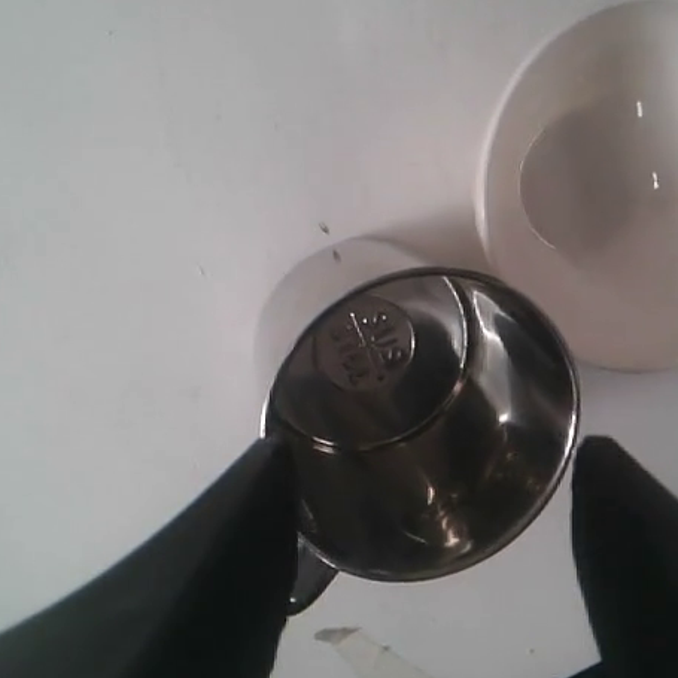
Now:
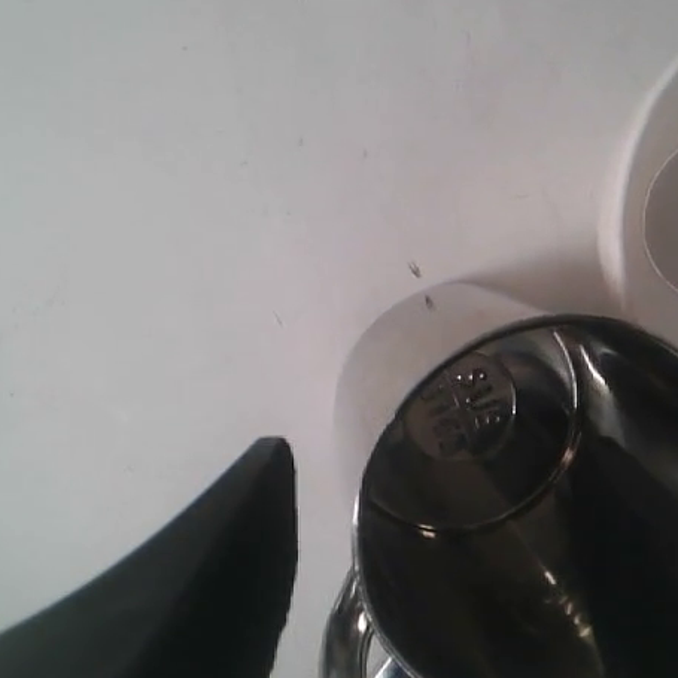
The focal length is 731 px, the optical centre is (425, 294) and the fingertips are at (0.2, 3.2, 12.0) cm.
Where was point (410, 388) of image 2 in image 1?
[307, 324]
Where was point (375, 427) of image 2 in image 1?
[280, 358]
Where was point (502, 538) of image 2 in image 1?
[396, 455]
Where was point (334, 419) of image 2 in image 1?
[254, 356]
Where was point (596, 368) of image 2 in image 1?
[479, 311]
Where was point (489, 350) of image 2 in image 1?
[385, 295]
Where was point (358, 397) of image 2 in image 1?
[271, 338]
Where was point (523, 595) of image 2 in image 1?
[404, 510]
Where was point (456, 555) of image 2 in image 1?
[356, 468]
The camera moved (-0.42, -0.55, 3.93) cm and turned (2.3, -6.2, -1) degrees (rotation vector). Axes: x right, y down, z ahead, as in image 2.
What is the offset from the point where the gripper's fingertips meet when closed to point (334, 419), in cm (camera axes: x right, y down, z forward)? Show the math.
Match in image 1: (254, 356)
Lens distortion: small
Corrected for the turn = (254, 356) rotated by (-2.3, 6.2, 1) degrees = (334, 382)
Shift in y = 382 − 419 = -37 px
Pixels from centre = 382 − 294 = 88 px
Depth = (focal length × move down − pixels from centre × move ahead) / shift = (731 × (-0.55) − 88 × 3.93) / (-37) = (-402.05 − 345.84) / (-37) = -747.89 / (-37) = 20.2 cm
Right of the camera = (x − centre x) × depth / focal length = (334 − 425) × 20.2 / 731 = -2.5 cm
Down from the camera = (y − centre y) × depth / focal length = (419 − 294) × 20.2 / 731 = 3.5 cm
Offset = (right, down, depth) − fingertips = (-2.5, 3.5, 20.2) − (0.2, 3.2, 12.0) = (-2.7, 0.3, 8.2) cm
Is that point where the fingertips would close? no
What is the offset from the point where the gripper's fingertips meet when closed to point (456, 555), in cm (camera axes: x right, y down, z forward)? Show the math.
Match in image 1: (356, 468)
Lens distortion: small
Corrected for the turn = (356, 468) rotated by (-2.3, 6.2, 1) degrees = (432, 498)
Shift in y = 498 − 555 = -57 px
Pixels from centre = 498 − 294 = 204 px
Depth = (focal length × move down − pixels from centre × move ahead) / shift = (731 × (-0.55) − 204 × 3.93) / (-57) = (-402.05 − 801.72) / (-57) = -1203.77 / (-57) = 21.1 cm
Right of the camera = (x − centre x) × depth / focal length = (456 − 425) × 21.1 / 731 = 0.9 cm
Down from the camera = (y − centre y) × depth / focal length = (555 − 294) × 21.1 / 731 = 7.5 cm
Offset = (right, down, depth) − fingertips = (0.9, 7.5, 21.1) − (0.2, 3.2, 12.0) = (0.7, 4.3, 9.1) cm
Is that point where the fingertips would close? no
